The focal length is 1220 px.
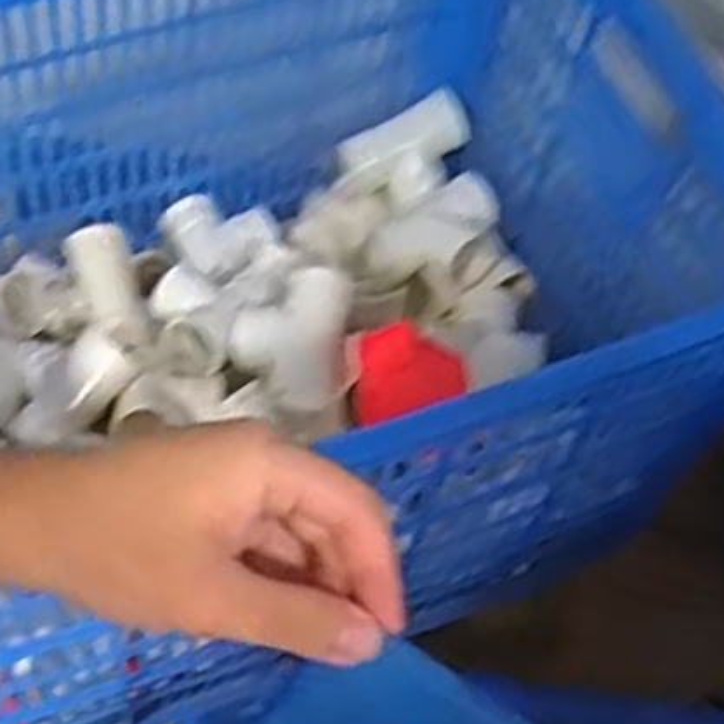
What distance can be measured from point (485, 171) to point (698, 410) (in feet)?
1.146

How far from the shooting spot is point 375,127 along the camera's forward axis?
46.89 inches

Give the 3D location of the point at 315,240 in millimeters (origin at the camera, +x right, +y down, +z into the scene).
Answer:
(-45, -110, 1162)

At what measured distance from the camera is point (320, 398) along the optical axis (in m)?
1.028

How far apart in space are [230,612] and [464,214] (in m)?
0.806

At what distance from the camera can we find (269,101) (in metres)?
1.134

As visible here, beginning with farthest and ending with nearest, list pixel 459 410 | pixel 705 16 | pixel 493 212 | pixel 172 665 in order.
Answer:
pixel 705 16 > pixel 493 212 > pixel 172 665 > pixel 459 410

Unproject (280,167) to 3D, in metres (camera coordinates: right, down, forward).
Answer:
(-0.080, -0.183, 1.205)

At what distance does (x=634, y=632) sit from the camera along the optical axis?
1.473 m

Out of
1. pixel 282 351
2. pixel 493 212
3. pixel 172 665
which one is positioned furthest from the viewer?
pixel 493 212

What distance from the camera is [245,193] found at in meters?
1.208

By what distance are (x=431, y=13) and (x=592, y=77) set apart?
173 millimetres

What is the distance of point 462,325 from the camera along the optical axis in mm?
1114

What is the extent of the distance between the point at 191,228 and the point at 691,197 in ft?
1.499

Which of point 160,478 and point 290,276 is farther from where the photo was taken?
point 290,276

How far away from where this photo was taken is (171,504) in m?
0.369

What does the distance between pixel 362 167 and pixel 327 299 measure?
0.708ft

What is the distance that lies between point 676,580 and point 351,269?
60.3cm

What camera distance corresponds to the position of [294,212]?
124.0cm

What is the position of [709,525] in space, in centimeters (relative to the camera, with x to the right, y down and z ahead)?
(40.2, 19.4, 148.0)

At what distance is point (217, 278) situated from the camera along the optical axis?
1.106 m

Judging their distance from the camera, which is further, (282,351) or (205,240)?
(205,240)

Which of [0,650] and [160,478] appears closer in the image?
[160,478]
